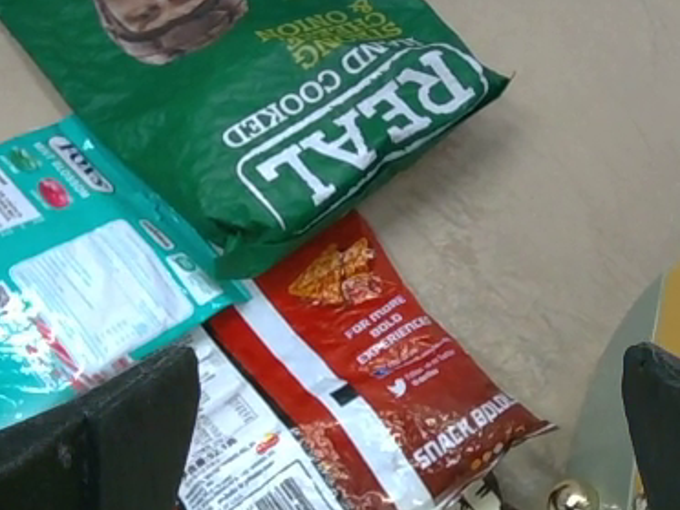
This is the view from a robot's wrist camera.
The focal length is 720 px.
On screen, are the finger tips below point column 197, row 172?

Yes.

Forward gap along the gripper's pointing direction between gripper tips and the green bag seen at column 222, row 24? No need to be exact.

27 centimeters in the pointing direction.

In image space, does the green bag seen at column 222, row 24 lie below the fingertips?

No.

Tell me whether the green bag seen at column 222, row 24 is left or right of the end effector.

Left, judging by the image.

